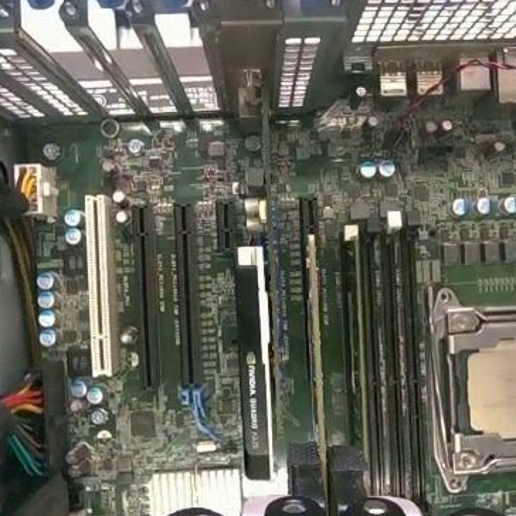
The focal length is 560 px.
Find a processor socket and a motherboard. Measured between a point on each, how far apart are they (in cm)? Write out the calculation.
Processor socket: pixel (505, 396), depth: about 27.7 cm
Motherboard: pixel (360, 274), depth: about 28.0 cm
Gap across the image: about 9.3 cm
Depth gap = 28.0 - 27.7 = 0.3 cm
Total distance = sqrt(gap across the image^2 + depth gap^2) = sqrt(9.3^2 + 0.3^2) = 9.3 cm
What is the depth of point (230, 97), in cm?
24.8
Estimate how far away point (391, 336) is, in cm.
28.0
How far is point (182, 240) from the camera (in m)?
0.277
